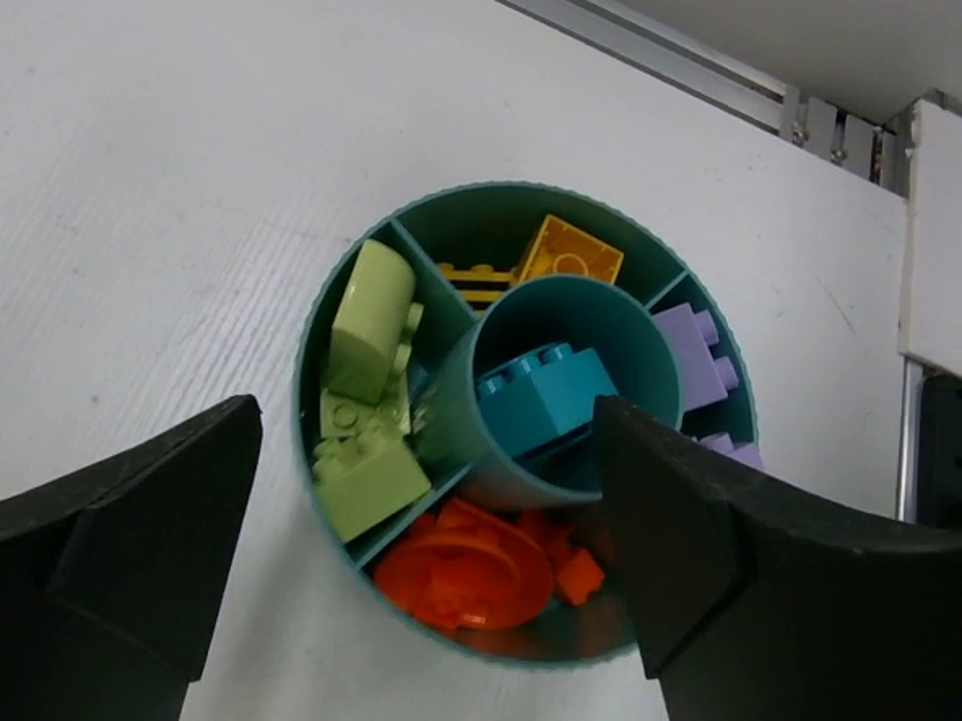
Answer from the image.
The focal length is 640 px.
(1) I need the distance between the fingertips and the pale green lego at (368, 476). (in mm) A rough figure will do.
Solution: 47 millimetres
